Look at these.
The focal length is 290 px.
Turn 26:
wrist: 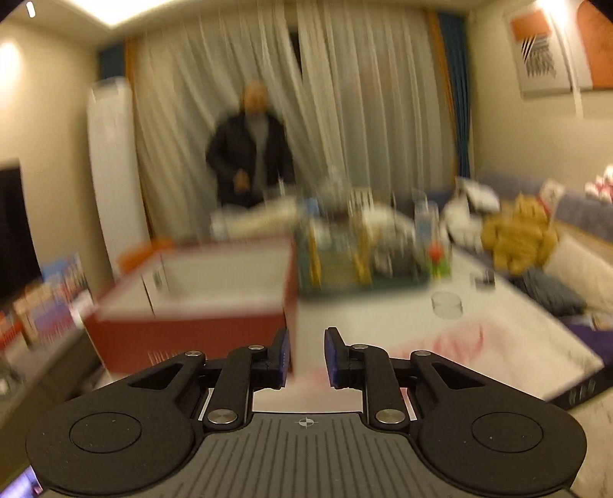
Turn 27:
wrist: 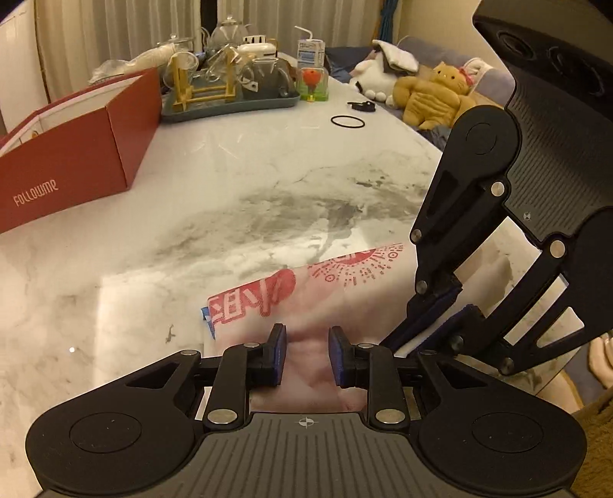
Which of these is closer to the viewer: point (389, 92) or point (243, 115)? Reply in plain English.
Of the two, point (389, 92) and point (243, 115), the one nearest the camera is point (243, 115).
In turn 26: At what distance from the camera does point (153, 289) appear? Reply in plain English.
Point (153, 289) sits 48 centimeters from the camera.
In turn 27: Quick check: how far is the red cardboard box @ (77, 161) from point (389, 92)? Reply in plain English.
The estimated distance from point (389, 92) to the red cardboard box @ (77, 161) is 175 centimeters.
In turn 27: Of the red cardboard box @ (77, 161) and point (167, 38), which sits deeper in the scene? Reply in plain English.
Checking the red cardboard box @ (77, 161) against point (167, 38), the farther from the camera turns out to be point (167, 38).
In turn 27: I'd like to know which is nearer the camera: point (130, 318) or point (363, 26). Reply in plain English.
Comparing point (130, 318) and point (363, 26), the smaller distance from the camera belongs to point (130, 318).
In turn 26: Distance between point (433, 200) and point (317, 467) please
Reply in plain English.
The distance from point (433, 200) to point (317, 467) is 212 centimeters.
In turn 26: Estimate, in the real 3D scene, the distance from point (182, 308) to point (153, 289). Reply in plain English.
The direct distance between point (182, 308) and point (153, 289) works out to 7 centimeters.
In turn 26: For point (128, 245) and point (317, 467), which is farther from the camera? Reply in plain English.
Seen from the camera, of point (128, 245) and point (317, 467) the further one is point (128, 245).
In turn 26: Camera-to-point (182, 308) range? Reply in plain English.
As far as I can tell, point (182, 308) is 50 centimeters from the camera.
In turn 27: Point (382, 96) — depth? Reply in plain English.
The camera's distance to point (382, 96) comes out to 152 centimeters.
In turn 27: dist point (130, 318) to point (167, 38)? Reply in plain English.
In the real scene, point (130, 318) and point (167, 38) are separated by 224 centimeters, point to point.
